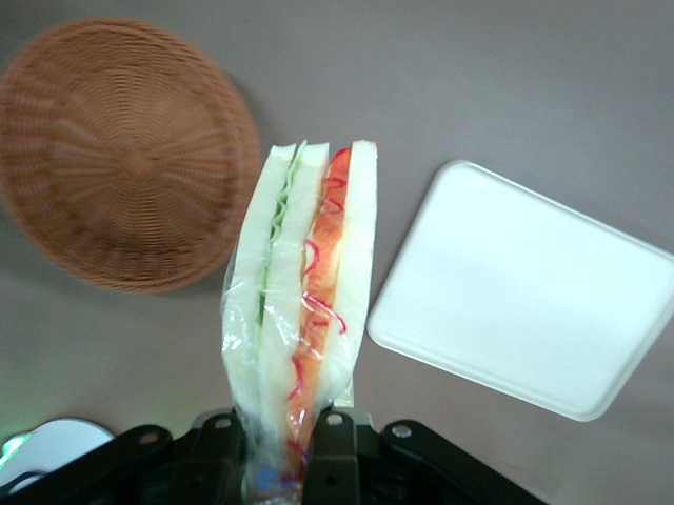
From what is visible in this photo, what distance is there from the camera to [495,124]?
1.625 feet

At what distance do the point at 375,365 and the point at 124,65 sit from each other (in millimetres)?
484

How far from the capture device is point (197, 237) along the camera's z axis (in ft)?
1.662

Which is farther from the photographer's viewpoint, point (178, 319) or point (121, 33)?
point (178, 319)

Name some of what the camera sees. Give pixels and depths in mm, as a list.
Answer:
- wrapped sandwich (305, 305): 135 mm
- cream-beige tray (527, 284): 548 mm
- round reddish-brown basket (116, 147): 475 mm

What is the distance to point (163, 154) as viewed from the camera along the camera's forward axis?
1.565 feet

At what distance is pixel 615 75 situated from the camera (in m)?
0.483

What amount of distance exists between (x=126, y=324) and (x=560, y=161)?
1.993ft

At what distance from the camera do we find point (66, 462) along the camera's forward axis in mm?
543

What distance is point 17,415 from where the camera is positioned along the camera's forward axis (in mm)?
587

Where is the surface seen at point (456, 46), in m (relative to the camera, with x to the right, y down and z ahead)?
(0.135, -0.246, 0.472)

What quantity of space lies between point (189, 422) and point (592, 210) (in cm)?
63.0

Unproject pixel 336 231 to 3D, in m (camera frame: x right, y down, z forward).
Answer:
(-0.001, -0.010, 0.150)

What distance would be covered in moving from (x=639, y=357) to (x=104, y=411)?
0.775 meters

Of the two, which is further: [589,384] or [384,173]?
[589,384]

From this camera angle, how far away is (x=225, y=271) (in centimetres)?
55.1

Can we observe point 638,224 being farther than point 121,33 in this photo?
Yes

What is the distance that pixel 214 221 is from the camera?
50.1cm
